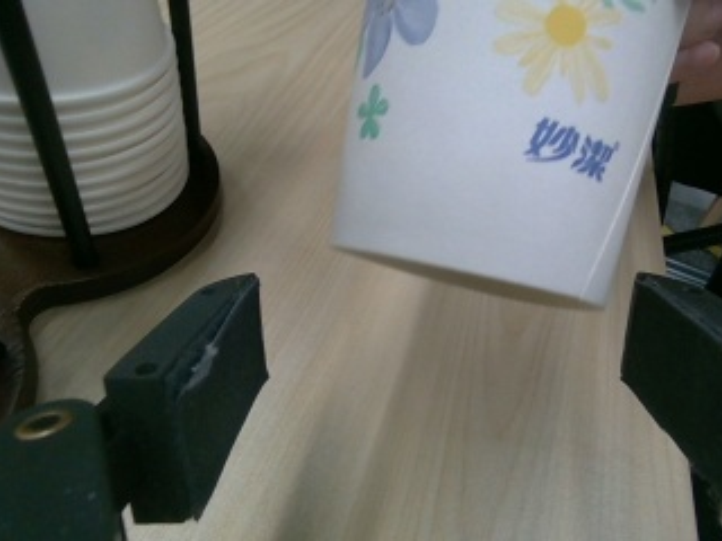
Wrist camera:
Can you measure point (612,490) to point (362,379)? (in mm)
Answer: roughly 91mm
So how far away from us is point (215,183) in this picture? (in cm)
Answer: roughly 20cm
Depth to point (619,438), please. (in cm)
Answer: roughly 17cm
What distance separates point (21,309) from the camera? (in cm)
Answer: roughly 15cm
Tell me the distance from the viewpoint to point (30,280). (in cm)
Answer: roughly 16cm
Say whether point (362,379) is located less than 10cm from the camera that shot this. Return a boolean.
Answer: false
